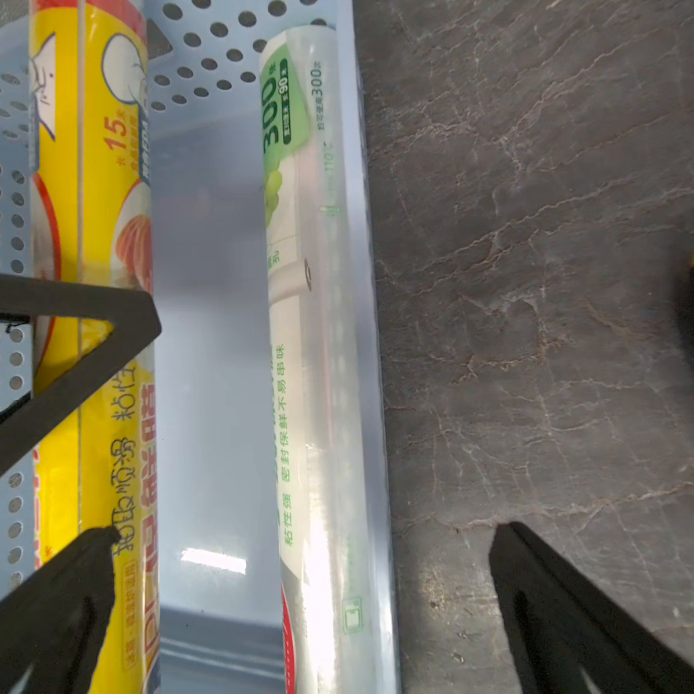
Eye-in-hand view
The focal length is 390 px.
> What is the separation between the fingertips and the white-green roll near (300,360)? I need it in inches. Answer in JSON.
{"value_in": 3.3}
